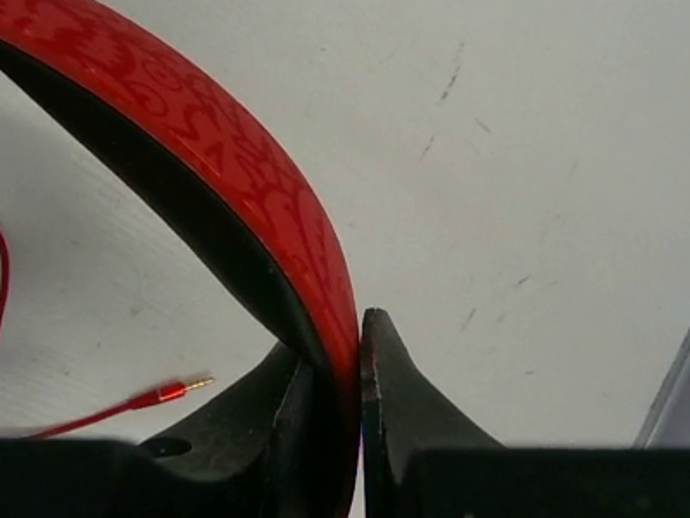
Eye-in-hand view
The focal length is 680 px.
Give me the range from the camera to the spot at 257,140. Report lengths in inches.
4 in.
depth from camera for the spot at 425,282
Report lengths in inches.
15 in.
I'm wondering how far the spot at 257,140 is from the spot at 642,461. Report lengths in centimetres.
9 cm.
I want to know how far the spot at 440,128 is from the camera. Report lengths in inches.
14 in.
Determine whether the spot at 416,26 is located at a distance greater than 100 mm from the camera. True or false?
True.
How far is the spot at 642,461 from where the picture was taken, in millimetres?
34 mm.
